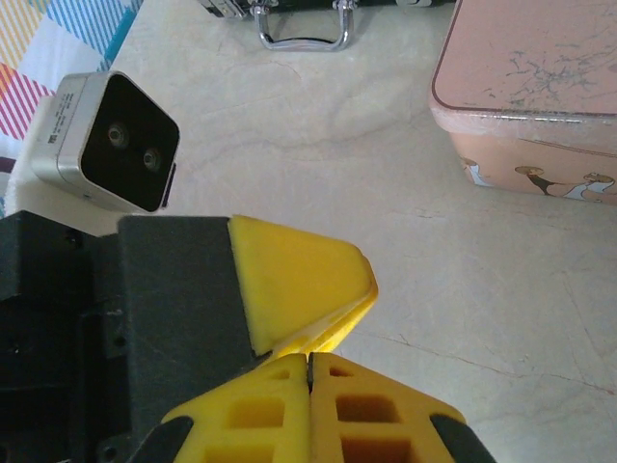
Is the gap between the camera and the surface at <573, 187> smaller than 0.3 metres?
yes
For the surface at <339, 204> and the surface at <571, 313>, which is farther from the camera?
surface at <339, 204>
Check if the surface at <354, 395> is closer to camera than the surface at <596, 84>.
yes
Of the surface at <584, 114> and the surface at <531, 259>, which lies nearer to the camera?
surface at <584, 114>
